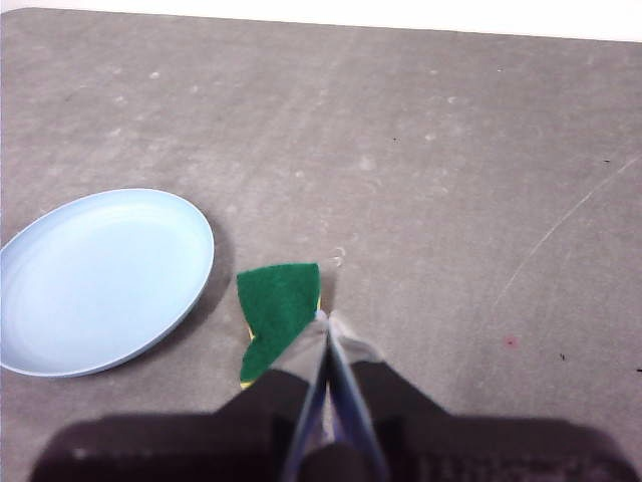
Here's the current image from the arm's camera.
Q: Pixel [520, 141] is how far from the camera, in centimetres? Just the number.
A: 51.5
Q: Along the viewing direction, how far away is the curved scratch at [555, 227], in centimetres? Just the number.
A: 42.6
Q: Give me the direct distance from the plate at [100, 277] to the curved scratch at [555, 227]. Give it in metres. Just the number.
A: 0.419
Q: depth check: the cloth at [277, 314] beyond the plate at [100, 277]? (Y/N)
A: N
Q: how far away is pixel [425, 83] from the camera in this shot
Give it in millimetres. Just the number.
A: 610
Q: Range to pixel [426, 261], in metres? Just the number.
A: 0.409
